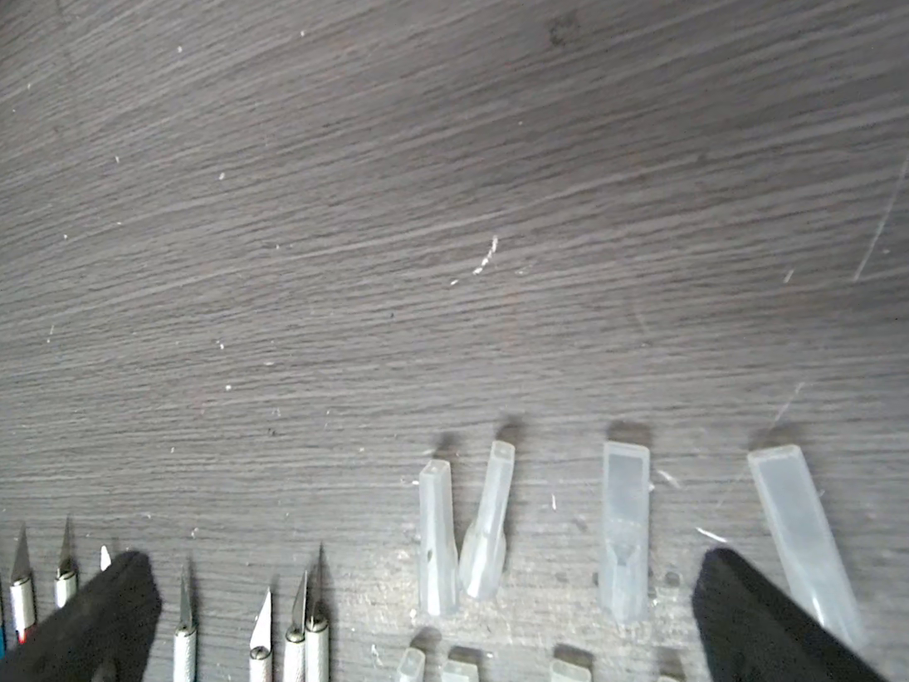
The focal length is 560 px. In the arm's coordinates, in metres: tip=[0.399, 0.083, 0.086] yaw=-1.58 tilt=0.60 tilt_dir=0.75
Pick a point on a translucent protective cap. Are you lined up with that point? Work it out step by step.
Translucent protective cap: at (484, 536)
Going straight down, the gripper lands at: (549, 437)
Gap right in the picture: about -0.019 m
Gap up in the picture: about -0.030 m
Picture right, in the arm's axes = (cos(yaw), sin(yaw)) = (cos(-1.58), sin(-1.58)) = (-0.009, -1.000)
Picture up, in the arm's axes = (-sin(yaw), cos(yaw)) = (1.000, -0.009)
Move = gap right * picture right + gap up * picture up = -0.019 * (-0.009, -1.000) + (-0.030) * (1.000, -0.009) = (-0.030, 0.019) m
New position = tip + move = (0.399, 0.083) + (-0.030, 0.019) = (0.369, 0.102) m
Distance to move = sqrt((-0.030)^2 + 0.019^2) = 0.036 m
Lined up (within 0.02 m)? 0.036 >= 0.02, so no
